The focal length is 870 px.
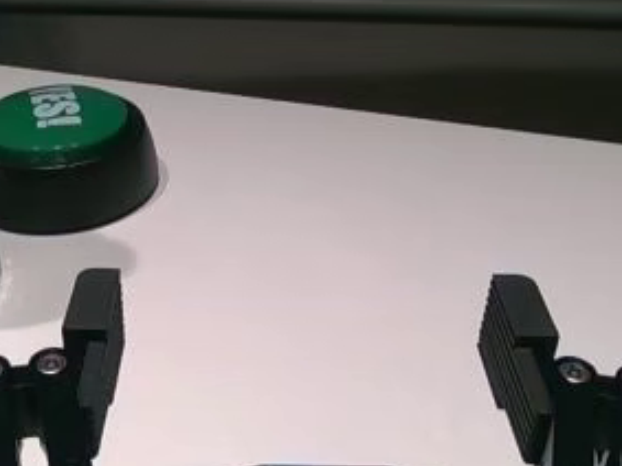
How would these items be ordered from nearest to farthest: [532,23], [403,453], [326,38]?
[403,453] < [532,23] < [326,38]

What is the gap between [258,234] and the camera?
0.34 metres

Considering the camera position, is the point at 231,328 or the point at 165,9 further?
the point at 165,9

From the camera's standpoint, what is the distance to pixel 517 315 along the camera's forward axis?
0.535 ft

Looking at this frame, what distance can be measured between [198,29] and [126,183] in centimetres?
60.9

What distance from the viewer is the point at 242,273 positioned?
32.2cm

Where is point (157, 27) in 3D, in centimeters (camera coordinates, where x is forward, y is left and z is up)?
(92.7, 16.8, 22.4)

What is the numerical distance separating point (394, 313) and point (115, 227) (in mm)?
118

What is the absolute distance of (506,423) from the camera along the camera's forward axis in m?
0.27

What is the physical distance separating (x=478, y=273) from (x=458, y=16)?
1.393 ft

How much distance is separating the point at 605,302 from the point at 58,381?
0.23 m

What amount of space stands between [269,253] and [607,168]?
168 millimetres

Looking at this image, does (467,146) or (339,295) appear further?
(467,146)

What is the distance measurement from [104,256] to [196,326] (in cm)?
5.7

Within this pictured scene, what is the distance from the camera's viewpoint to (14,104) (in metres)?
0.36

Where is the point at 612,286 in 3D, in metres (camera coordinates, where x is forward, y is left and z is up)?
(0.324, -0.109, -0.019)

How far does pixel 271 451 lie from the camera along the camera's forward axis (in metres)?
0.25

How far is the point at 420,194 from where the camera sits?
37.4 cm

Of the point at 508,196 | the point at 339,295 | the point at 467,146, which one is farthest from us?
the point at 467,146

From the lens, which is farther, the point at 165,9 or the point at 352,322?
the point at 165,9

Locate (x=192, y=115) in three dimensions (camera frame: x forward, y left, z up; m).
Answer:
(0.432, 0.060, 0.059)

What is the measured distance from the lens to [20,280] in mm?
312

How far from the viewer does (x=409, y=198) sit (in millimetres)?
370
